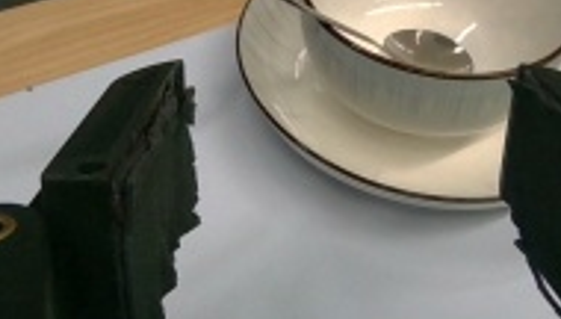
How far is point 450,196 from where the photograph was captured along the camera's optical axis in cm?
23.9

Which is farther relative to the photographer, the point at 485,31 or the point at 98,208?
the point at 485,31

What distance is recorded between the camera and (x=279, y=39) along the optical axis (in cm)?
30.9

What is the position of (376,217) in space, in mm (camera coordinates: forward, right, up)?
(270, 40, -23)

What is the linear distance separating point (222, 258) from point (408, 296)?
0.238ft

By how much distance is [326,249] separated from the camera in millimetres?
260

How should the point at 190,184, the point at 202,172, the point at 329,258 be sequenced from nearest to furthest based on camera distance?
1. the point at 190,184
2. the point at 329,258
3. the point at 202,172

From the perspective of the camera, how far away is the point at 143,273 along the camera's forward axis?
8.2cm

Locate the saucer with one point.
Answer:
(429,146)

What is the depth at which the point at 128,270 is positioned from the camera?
0.254ft

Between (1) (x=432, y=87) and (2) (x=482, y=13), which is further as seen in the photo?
(2) (x=482, y=13)

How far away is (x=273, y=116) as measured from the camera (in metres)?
0.263

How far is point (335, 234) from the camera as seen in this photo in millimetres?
264

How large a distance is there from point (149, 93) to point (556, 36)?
20.7cm

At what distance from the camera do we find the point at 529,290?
250mm

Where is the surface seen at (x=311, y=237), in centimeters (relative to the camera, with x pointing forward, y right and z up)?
(26.3, 1.2, -3.1)

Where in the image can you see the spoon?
(314,10)

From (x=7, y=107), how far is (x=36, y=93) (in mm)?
15

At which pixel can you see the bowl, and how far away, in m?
[438,10], 0.302 m

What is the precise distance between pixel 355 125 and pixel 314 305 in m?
0.086
